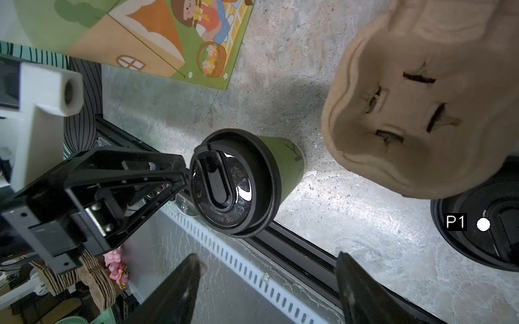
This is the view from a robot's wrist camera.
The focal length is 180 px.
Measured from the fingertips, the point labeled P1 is 0.18 m away.
